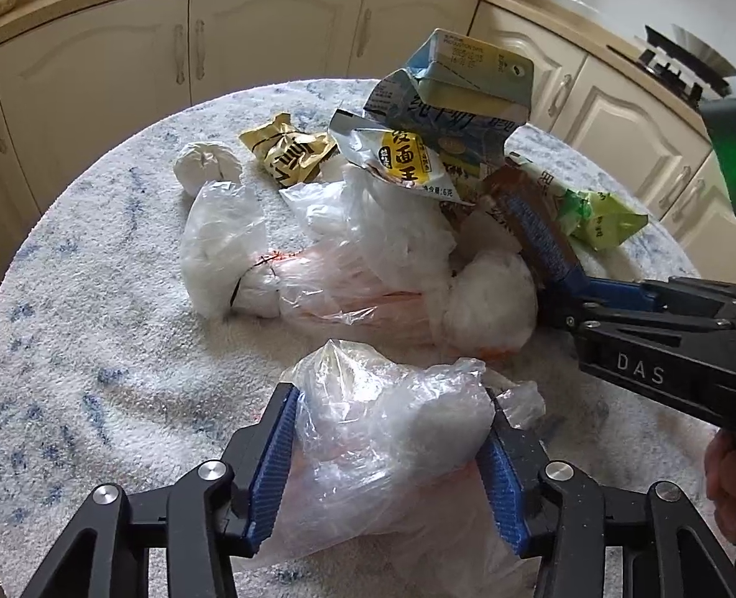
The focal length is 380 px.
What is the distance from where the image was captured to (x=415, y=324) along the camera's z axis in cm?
15.5

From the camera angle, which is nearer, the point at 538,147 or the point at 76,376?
the point at 76,376

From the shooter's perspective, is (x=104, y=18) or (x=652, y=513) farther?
(x=104, y=18)

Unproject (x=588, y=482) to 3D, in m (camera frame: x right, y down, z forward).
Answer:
(0.047, 0.040, 0.069)

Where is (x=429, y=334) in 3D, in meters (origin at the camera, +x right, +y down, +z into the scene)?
(0.025, 0.014, 0.158)

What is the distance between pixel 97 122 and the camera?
623mm

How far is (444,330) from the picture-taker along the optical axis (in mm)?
154

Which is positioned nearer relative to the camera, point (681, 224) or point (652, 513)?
point (652, 513)

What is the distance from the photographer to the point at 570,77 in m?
0.82

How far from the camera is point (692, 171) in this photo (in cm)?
66.0

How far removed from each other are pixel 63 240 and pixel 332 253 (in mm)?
150

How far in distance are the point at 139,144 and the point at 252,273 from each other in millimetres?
162

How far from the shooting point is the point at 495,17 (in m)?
0.91

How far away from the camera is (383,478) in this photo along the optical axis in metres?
0.09

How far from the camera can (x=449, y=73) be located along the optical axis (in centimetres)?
12.7

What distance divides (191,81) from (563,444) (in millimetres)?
891

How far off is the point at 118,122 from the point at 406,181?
82.6cm

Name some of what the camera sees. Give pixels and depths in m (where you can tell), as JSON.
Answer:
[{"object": "crumpled clear plastic bag", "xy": [382, 442]}, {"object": "yellow snack packet", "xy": [289, 153], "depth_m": 0.202}, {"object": "round table", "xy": [71, 361], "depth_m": 0.128}, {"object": "stove", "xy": [687, 63], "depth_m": 0.620}]
